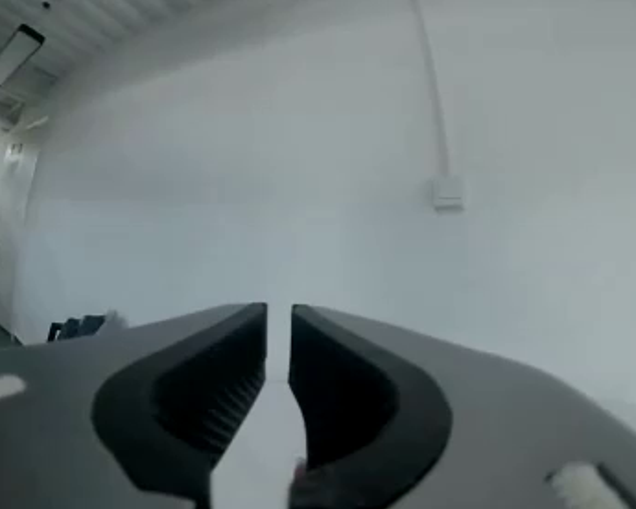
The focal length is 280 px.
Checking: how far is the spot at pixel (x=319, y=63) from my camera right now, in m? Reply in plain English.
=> The spot at pixel (x=319, y=63) is at a depth of 0.828m.
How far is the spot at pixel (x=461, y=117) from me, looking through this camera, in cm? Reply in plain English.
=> The spot at pixel (x=461, y=117) has a depth from the camera of 71.2cm.
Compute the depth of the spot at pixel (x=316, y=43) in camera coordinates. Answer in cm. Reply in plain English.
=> Measured from the camera, the spot at pixel (x=316, y=43) is 83.0cm away.
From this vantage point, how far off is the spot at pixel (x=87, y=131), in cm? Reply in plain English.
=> The depth of the spot at pixel (x=87, y=131) is 124.6cm.
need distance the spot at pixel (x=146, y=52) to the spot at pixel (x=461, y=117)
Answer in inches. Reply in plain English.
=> The 3D distance between the spot at pixel (x=146, y=52) and the spot at pixel (x=461, y=117) comes to 64.7in.
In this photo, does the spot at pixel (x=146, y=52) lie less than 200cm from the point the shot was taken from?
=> yes
